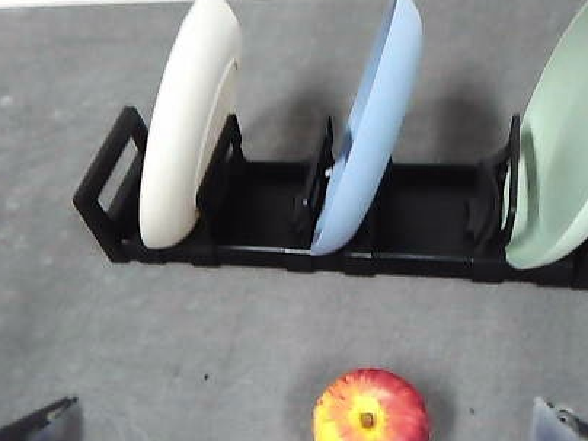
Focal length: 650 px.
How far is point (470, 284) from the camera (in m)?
0.51
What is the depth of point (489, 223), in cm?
51.6
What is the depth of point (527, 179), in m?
0.53
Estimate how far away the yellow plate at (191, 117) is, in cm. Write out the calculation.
Physical span ≈ 18.3 cm
Edge pixels: (150, 248), (226, 4)
Span in pixels = √((226 - 150)² + (248 - 4)²) = 256 px
Depth = focal length × physical span / span in pixels = 650 × 18.3 / 256 = 46.5 cm
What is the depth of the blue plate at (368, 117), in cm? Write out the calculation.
Physical span ≈ 17.3 cm
Edge pixels: (327, 254), (415, 6)
Span in pixels = √((415 - 327)² + (254 - 6)²) = 263 px
Depth = focal length × physical span / span in pixels = 650 × 17.3 / 263 = 42.8 cm
